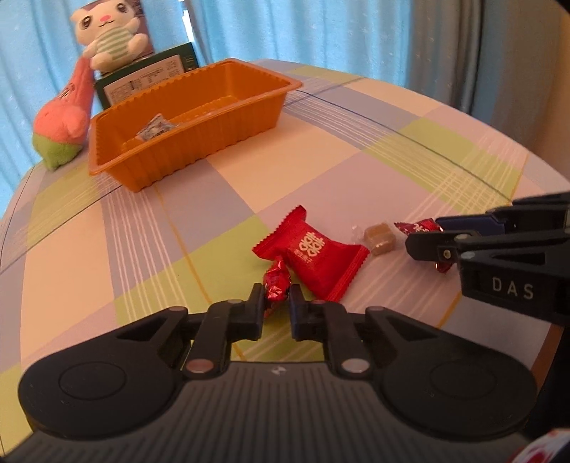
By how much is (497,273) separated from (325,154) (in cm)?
23.9

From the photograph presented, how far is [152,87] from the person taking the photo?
36.8 cm

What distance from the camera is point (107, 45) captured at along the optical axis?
0.325 meters

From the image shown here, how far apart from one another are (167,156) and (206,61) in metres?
0.565

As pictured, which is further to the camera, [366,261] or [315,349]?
[366,261]

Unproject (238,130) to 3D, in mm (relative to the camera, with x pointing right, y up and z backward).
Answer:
(-49, 118, -315)

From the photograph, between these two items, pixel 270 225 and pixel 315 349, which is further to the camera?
pixel 270 225

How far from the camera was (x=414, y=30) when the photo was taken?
781 millimetres

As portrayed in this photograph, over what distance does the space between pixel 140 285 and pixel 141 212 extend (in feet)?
0.320

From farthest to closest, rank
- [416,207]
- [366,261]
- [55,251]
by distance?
1. [55,251]
2. [416,207]
3. [366,261]

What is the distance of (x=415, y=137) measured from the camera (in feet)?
0.985

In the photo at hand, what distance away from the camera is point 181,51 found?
15.79 inches

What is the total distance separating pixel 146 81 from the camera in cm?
39.4

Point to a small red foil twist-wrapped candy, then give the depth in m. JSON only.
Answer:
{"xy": [276, 281], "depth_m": 0.156}

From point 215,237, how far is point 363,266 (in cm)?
12.6

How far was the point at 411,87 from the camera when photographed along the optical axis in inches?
39.17

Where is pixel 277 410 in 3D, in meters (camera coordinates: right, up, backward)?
(0.000, -0.038, -0.045)

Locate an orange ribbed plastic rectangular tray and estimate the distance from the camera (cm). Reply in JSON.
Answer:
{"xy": [185, 150], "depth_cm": 28.8}

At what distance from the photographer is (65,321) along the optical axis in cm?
17.7
